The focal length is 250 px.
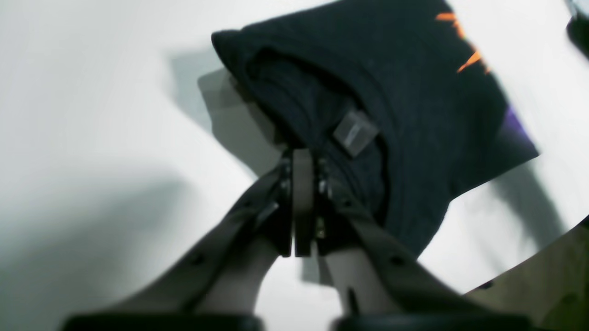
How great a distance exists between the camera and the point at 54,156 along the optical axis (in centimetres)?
14.2

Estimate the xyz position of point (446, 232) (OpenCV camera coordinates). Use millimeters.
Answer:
(134, 59, 227)

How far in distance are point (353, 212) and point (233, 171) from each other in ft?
0.35

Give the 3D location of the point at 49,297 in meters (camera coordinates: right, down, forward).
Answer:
(-0.131, 0.068, 0.128)

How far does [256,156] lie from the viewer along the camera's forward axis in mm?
175

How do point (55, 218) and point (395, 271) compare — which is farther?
point (55, 218)

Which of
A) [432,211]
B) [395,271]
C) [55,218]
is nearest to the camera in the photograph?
[395,271]

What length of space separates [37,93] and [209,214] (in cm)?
12.3

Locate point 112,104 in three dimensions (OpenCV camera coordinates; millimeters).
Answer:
(-117, -40, 155)

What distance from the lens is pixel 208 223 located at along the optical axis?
158mm

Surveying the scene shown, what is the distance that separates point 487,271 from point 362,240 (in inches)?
9.57

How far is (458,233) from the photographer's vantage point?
0.760 feet

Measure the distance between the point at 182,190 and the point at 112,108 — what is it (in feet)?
0.22

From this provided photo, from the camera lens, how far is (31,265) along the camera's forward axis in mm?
129

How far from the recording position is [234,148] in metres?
0.17

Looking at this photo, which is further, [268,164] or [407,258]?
[268,164]

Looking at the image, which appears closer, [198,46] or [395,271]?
[395,271]

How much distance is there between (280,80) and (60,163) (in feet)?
0.47

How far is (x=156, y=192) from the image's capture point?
154 mm

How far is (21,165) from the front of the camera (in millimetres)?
136

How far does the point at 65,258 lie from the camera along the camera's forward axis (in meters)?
0.13

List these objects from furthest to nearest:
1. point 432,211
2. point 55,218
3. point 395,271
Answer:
point 432,211 → point 55,218 → point 395,271

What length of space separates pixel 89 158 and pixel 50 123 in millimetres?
30
